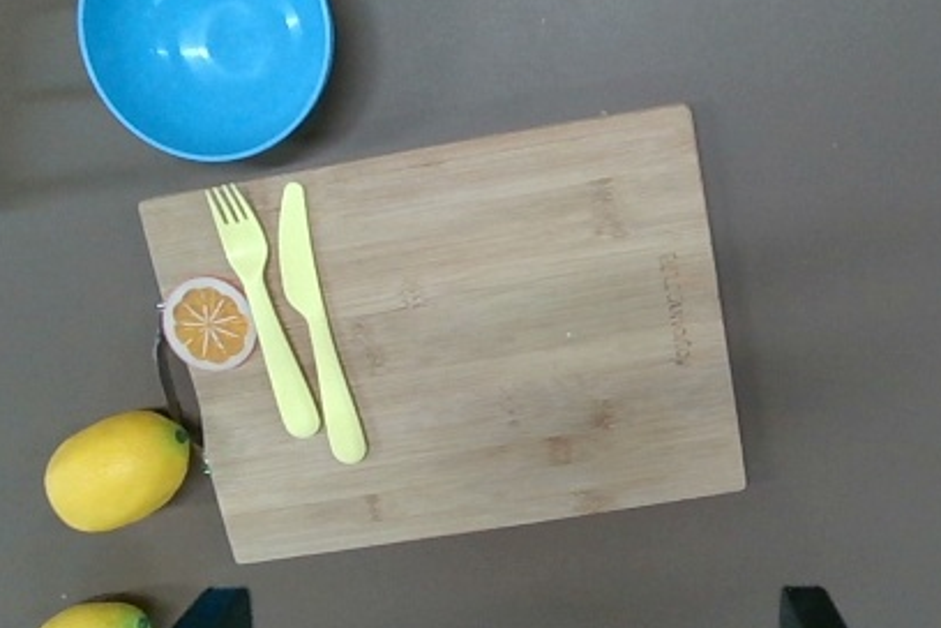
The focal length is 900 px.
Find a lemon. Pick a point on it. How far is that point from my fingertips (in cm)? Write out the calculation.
Where the fingertips would meet: at (518, 606), depth ≈ 16.4 cm
Lemon: at (118, 467), depth ≈ 51.9 cm
Forward = object depth - fingertip depth = 51.9 - 16.4 = 35.5 cm
Right of the fingertips ≈ -25.6 cm
Down from the fingertips ≈ 5.4 cm
Straight-line distance = √(forward² + right² + down²) = √(35.5² + (-25.6)² + 5.4²) = 44.1 cm
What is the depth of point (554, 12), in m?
0.51
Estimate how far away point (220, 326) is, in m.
0.54
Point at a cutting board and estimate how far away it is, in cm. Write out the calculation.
Position in the image: (517, 280)
Edge pixels: (195, 380), (717, 296)
Size in pixels = √((717 - 195)² + (380 - 296)²) = 529 px
Physical size ≈ 32.0 cm
Depth = focal length · physical size / size in pixels = 900 · 32.0 / 529 = 54.4 cm
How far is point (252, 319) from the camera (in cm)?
53.3
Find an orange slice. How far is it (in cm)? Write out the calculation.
Position in the image: (206, 315)
Edge pixels: (208, 278), (208, 370)
Size in pixels = 370 - 278 = 92 px
Physical size ≈ 5.7 cm
Depth = focal length · physical size / size in pixels = 900 · 5.7 / 92 = 55.8 cm
